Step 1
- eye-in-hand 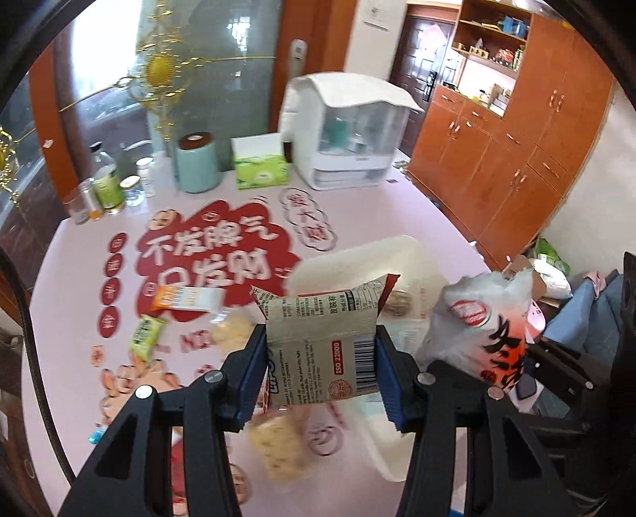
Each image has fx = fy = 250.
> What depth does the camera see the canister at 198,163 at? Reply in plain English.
That's 48.5 cm.
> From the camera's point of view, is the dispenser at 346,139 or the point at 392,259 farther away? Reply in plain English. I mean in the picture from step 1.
The dispenser at 346,139 is further away.
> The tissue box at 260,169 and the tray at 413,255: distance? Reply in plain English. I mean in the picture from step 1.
The distance is about 39.9 cm.
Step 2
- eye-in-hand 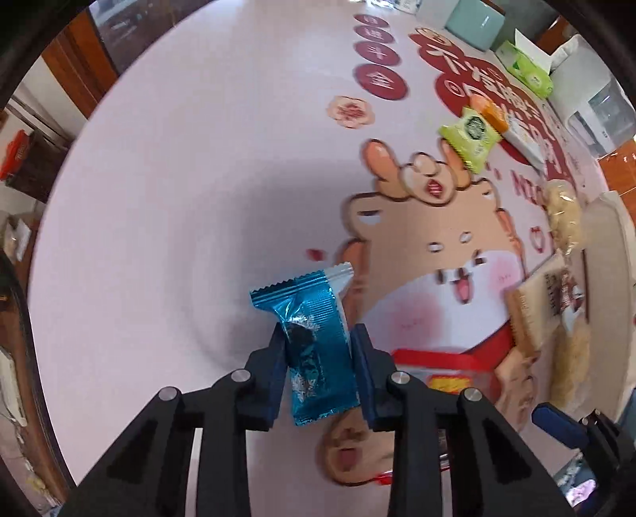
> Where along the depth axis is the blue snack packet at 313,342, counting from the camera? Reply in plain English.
The depth is 10.9 cm.
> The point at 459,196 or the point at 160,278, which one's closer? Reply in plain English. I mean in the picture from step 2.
The closer one is the point at 160,278.
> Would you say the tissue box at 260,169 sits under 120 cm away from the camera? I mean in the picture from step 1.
yes
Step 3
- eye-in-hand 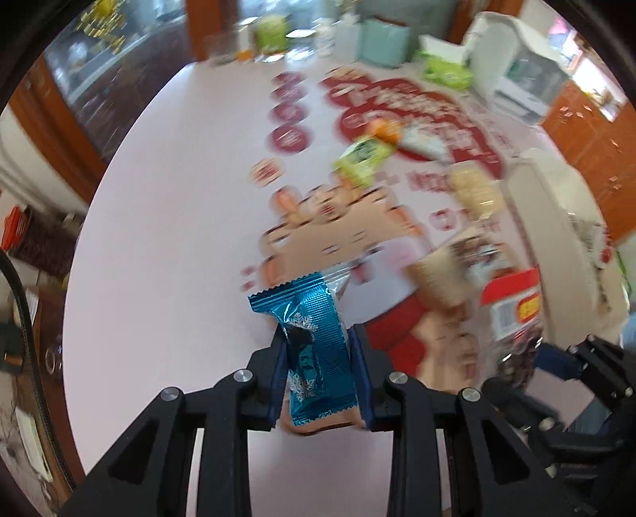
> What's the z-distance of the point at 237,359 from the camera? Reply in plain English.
Looks like 19.1 cm.
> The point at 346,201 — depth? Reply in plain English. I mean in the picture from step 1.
Somewhere near 59.4 cm.
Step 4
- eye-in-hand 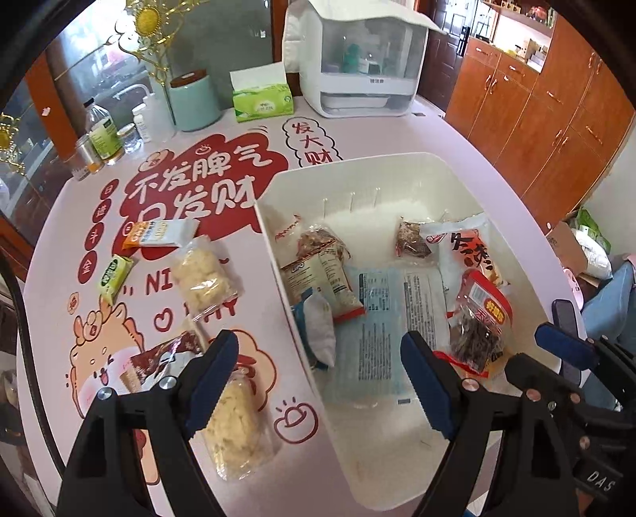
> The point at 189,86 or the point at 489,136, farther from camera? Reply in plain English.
The point at 489,136 is further.
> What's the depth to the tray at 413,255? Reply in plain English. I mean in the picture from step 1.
Depth: 41.5 cm.
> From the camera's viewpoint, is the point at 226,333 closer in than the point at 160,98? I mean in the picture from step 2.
yes
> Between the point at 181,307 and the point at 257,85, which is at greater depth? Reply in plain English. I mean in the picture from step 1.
The point at 257,85 sits farther back.
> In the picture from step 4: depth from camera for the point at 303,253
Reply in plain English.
It's roughly 25.8 cm from the lens.
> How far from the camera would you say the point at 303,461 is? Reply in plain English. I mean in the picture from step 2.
Estimated at 11.4 cm.
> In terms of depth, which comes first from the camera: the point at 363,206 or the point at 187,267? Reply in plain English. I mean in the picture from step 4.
The point at 187,267, I think.
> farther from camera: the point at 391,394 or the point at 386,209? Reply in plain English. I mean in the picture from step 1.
The point at 386,209 is further.
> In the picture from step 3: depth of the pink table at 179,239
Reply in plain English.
Estimated at 22.7 cm.
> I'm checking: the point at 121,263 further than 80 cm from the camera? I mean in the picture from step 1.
no
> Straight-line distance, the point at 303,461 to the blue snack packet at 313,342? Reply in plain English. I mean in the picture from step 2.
Looks like 8.3 cm.
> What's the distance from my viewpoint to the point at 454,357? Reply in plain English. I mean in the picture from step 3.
Depth: 20.1 cm.
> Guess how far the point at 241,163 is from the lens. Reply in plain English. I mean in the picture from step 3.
Depth: 26.6 cm.
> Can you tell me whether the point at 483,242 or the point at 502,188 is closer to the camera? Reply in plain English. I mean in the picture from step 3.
The point at 483,242, I think.
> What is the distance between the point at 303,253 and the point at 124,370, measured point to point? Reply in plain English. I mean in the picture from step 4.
approx 26.8 cm
